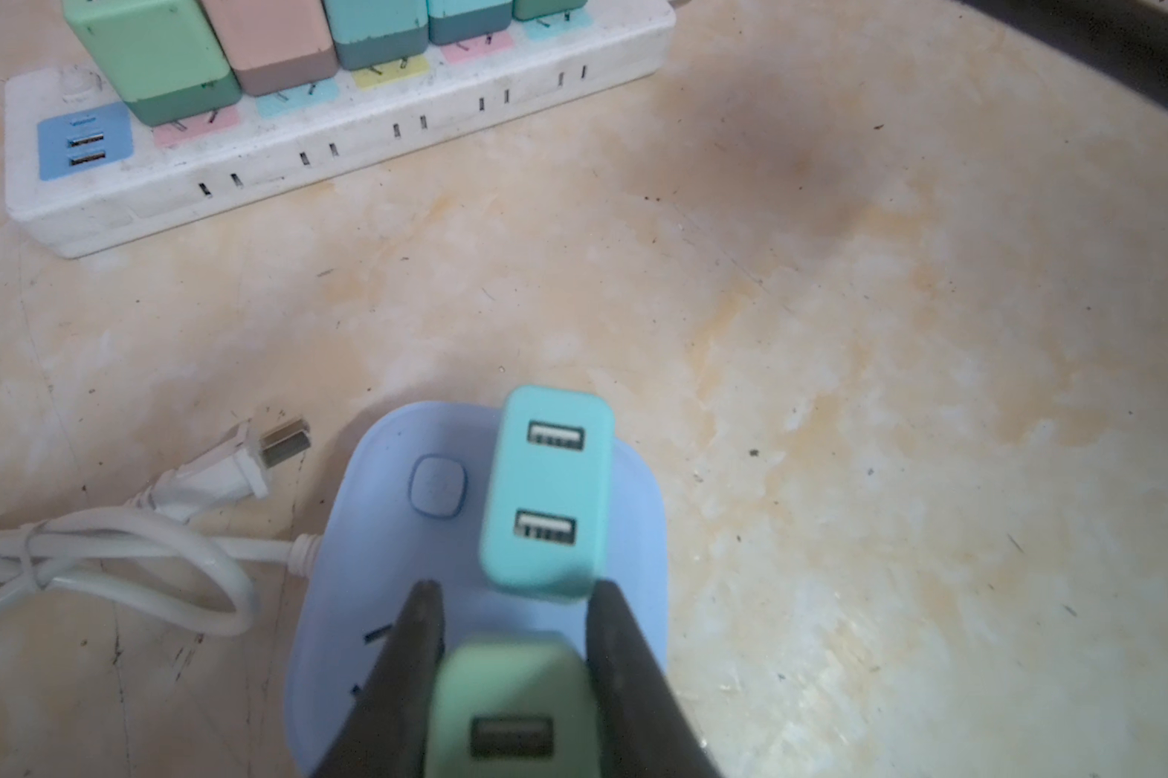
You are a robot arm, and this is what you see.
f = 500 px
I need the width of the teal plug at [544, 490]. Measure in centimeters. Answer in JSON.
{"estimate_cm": 2.5}
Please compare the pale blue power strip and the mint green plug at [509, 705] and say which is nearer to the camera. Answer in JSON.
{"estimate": "mint green plug"}
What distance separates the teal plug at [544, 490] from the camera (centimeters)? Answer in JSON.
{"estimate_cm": 10.6}
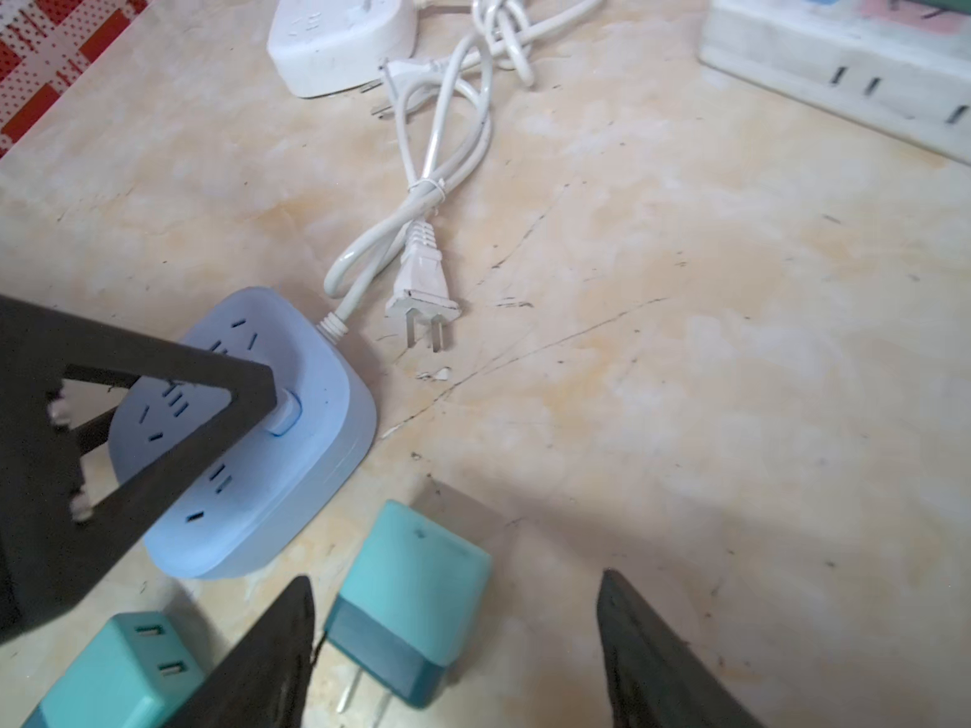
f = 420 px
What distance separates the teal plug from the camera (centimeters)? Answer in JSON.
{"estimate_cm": 13.2}
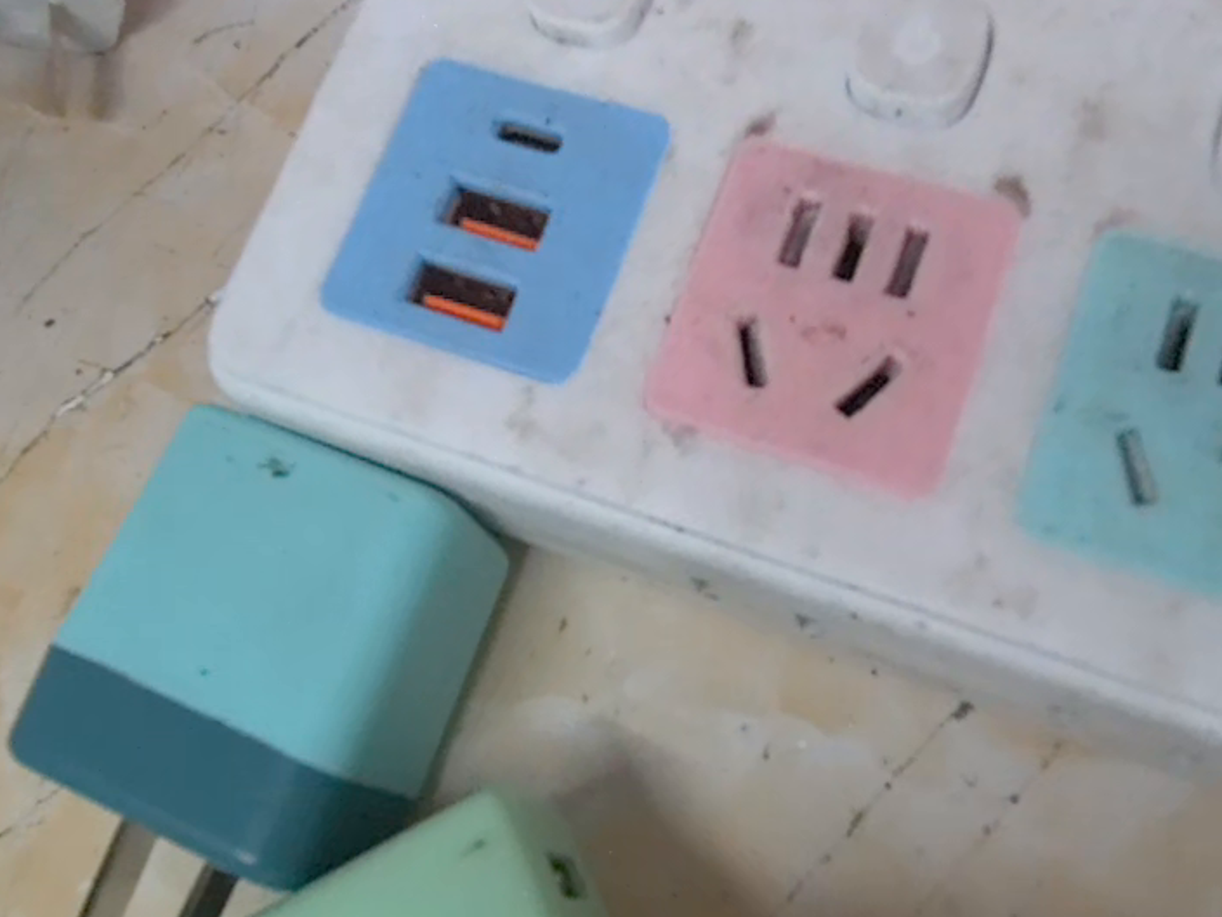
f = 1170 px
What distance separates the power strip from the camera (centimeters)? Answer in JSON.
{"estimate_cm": 14.0}
